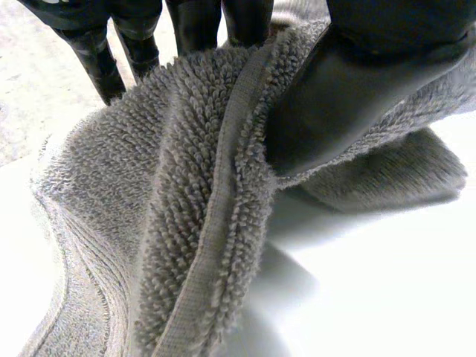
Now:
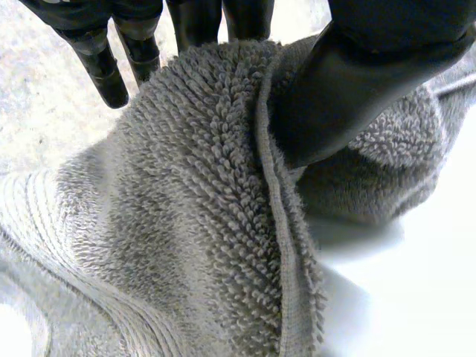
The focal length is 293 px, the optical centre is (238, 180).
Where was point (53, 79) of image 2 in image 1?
[18, 44]
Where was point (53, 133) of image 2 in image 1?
[14, 102]
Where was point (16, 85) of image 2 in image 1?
out of view
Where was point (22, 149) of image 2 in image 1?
out of view
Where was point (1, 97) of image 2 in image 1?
out of view
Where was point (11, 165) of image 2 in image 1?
out of view
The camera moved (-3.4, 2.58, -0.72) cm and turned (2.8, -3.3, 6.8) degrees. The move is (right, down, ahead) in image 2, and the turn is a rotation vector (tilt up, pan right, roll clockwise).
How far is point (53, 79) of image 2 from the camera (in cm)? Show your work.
Same point in image 1: (18, 44)
Lens distortion: small
With the camera's turn undone = (18, 44) rotated by (-2.8, 3.3, -6.8) degrees = (34, 90)
Shift in x = 34 - 53 = -19 px
Pixels from centre = 34 - 238 = -204 px
Depth = (focal length · move right - pixels from centre · move ahead) / shift = (293 · (-3.4) - (-204) · (-0.72)) / (-19) = (-996.2 - 146.88) / (-19) = -1143.08 / (-19) = 60.2 cm
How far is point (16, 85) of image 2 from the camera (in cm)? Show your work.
Same point in image 1: out of view, so can't triangulate
Depth ≈ 57.0 cm
